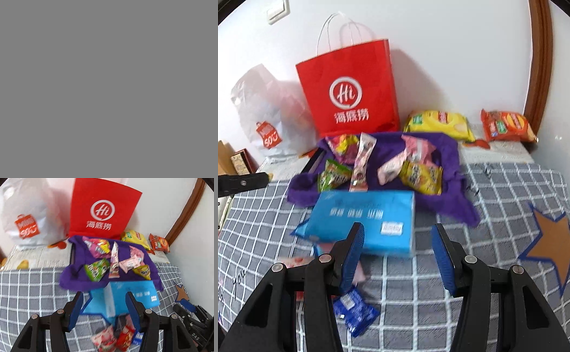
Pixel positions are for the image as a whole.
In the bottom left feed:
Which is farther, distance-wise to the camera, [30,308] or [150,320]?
[30,308]

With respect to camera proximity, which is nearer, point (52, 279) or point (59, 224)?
point (52, 279)

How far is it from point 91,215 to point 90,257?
0.152 m

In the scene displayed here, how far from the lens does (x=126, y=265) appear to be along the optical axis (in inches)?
13.08

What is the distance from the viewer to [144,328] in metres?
0.059

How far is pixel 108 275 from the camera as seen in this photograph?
30.3 cm

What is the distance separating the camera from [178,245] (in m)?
0.542

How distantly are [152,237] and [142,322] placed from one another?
0.599 meters

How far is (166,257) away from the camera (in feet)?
1.795

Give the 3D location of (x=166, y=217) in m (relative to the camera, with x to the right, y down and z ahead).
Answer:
(0.399, -0.320, 0.465)

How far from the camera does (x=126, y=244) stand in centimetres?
41.3

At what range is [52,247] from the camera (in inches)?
12.49

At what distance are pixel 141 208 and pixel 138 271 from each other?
34.2 centimetres

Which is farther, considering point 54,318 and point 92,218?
point 92,218

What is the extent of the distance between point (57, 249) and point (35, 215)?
0.162 m

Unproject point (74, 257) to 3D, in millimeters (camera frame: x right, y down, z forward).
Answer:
(-112, -29, 306)

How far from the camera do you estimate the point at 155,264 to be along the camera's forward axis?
0.422 meters
